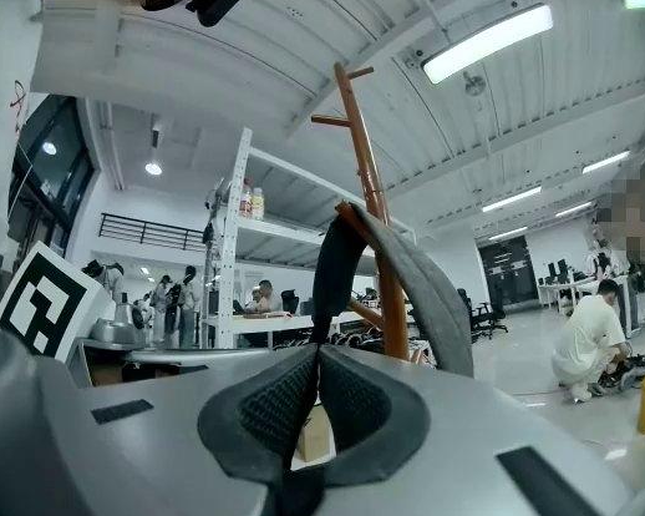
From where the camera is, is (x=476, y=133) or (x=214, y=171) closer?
(x=476, y=133)

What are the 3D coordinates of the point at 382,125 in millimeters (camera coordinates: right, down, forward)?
(682, -1467, 1772)

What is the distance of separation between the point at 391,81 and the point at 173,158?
323.3 cm

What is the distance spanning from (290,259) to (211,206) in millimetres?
706

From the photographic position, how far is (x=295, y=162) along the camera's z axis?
2311mm

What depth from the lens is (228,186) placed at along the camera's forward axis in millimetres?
1112

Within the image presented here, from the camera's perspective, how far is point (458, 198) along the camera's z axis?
3216 mm

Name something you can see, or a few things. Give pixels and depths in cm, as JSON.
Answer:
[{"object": "rack", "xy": [367, 166], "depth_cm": 29.4}]

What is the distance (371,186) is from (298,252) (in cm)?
99.3

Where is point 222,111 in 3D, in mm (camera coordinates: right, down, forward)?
(-1002, -1466, 1446)

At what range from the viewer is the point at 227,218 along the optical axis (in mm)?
698

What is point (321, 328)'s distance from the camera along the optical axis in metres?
0.24

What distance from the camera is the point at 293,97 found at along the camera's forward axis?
4.668 feet

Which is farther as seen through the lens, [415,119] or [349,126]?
[415,119]

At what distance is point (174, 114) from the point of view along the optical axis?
52.46 inches

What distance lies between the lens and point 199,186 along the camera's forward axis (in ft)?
10.14

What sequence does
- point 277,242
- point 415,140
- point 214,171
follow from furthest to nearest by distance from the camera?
1. point 214,171
2. point 415,140
3. point 277,242

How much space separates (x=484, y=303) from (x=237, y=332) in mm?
5451
